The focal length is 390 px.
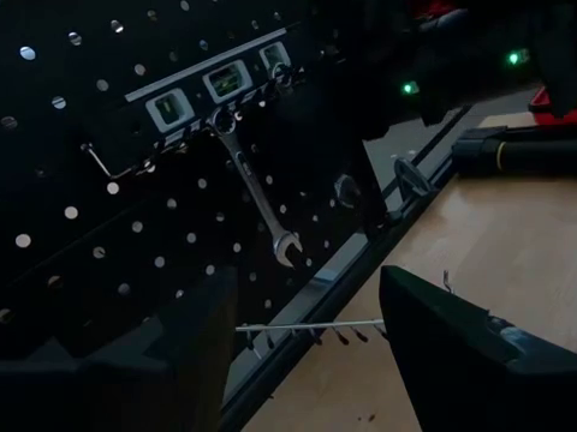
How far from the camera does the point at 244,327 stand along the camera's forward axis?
341 mm

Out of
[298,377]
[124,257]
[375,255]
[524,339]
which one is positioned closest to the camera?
[524,339]

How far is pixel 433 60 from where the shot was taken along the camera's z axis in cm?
23.3

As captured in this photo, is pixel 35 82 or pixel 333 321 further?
pixel 333 321

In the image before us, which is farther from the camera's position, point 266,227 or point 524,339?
point 266,227

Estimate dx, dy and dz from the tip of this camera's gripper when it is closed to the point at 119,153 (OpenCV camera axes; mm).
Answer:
(-117, -61, 140)

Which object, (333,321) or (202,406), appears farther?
(333,321)

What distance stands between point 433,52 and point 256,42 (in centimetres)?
15.5

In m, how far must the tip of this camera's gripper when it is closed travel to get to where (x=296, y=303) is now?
0.285

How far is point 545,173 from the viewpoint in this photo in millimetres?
470

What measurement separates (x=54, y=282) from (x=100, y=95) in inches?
5.08

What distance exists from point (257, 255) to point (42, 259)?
17.2 centimetres

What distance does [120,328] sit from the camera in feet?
0.888

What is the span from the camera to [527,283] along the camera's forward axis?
0.343m

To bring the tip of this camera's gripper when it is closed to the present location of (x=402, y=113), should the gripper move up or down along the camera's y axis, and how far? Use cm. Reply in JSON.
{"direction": "up", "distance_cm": 8.8}

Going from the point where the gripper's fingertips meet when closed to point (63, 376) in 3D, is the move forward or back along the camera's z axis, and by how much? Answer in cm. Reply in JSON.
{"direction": "back", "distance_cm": 7.6}

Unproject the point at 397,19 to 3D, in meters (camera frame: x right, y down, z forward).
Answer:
(0.068, -0.122, 0.244)

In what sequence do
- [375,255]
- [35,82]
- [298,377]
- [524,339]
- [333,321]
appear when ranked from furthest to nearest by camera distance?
[375,255], [333,321], [298,377], [35,82], [524,339]

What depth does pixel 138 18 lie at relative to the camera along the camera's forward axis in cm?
28.3

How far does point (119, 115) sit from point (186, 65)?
8.7 centimetres

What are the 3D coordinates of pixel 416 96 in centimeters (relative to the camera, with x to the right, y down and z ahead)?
(8.1, -7.6, 24.8)

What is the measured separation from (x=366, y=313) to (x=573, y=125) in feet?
1.266

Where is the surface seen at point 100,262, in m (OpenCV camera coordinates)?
(-0.129, 0.032, 0.262)

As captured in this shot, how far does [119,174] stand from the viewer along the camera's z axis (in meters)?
0.255

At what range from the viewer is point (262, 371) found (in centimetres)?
34.6

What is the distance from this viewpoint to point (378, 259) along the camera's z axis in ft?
1.468

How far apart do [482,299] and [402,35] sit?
0.776 feet
